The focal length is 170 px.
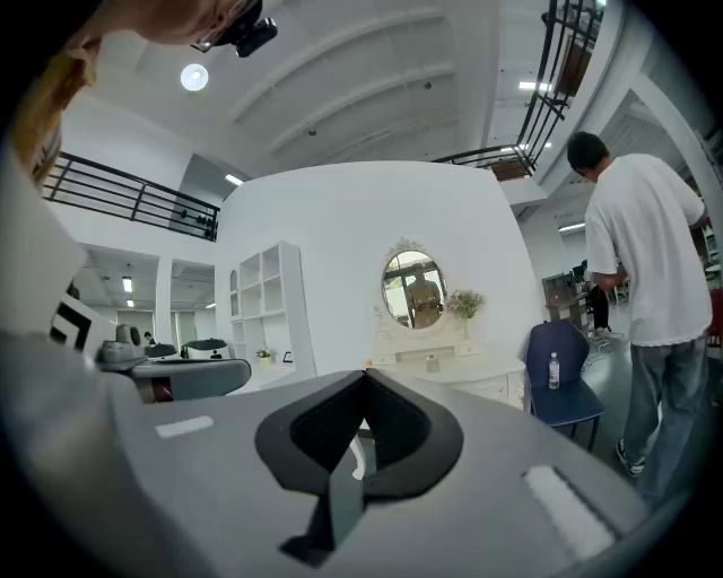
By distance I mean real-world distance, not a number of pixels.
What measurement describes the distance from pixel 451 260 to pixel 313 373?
1.465 m

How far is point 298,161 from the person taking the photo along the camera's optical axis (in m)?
4.038

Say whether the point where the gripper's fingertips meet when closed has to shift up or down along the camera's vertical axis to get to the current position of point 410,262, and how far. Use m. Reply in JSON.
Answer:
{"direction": "up", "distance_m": 0.227}

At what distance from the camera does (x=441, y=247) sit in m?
1.122

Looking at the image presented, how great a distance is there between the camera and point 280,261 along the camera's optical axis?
1393mm

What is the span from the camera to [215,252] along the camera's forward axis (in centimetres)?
246.2

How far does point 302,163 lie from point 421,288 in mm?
5065

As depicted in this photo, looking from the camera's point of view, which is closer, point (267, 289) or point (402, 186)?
point (402, 186)

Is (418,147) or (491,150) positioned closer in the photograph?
(491,150)

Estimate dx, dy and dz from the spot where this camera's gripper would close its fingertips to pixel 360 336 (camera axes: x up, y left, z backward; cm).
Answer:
(-34.1, 0.8, -118.2)

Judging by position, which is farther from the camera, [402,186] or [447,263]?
[402,186]

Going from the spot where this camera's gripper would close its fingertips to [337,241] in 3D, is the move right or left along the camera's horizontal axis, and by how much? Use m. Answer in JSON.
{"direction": "left", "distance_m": 0.217}

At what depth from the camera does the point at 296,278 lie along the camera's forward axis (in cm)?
152.7

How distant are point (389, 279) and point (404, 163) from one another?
1065 millimetres

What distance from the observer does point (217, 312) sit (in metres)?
2.199

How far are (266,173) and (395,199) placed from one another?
15.712 feet

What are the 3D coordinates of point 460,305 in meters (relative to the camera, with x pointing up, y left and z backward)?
(-0.113, -0.575, -0.921)

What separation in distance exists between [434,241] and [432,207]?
0.914 ft

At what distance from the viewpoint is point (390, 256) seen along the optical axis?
1.233 meters

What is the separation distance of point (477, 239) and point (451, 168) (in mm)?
662

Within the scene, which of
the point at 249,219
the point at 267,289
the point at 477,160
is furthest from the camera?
the point at 477,160

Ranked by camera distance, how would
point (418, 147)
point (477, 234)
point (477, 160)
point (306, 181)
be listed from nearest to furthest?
point (477, 234) < point (306, 181) < point (477, 160) < point (418, 147)

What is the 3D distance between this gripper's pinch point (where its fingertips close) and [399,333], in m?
1.135

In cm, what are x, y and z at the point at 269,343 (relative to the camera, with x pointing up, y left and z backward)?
(-63.7, 103.4, -169.6)

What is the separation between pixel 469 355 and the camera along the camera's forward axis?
0.880 metres

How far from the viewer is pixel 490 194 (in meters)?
1.030

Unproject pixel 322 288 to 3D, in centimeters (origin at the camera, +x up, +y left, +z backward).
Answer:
(-1.9, 35.5, -147.3)
